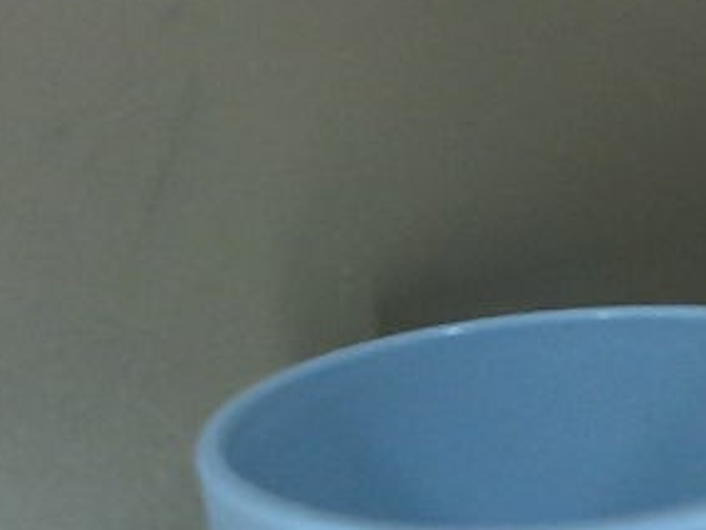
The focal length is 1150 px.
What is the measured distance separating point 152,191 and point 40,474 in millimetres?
44

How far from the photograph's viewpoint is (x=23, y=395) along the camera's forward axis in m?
0.174

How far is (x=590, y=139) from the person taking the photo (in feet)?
0.546

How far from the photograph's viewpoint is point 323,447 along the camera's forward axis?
0.150m

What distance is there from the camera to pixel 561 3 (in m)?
0.165

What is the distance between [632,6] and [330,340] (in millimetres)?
66

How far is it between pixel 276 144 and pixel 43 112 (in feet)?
0.109

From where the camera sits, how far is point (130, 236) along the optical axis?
17.1 centimetres

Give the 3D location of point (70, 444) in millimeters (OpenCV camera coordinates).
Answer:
(-41, 26, 174)

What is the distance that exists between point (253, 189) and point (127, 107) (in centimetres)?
2.1

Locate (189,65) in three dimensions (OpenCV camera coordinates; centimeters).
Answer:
(-2.3, -2.9, 16.9)

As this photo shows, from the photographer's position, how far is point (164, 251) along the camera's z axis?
0.171m

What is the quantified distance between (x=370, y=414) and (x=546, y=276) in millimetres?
35

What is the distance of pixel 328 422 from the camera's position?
0.151 meters

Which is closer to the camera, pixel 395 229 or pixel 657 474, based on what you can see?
pixel 657 474

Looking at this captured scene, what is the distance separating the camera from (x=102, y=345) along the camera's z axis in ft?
0.566

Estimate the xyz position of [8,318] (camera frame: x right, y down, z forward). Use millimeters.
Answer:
(-49, 8, 173)

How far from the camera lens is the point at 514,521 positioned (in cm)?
14.9

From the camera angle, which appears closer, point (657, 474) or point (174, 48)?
point (657, 474)
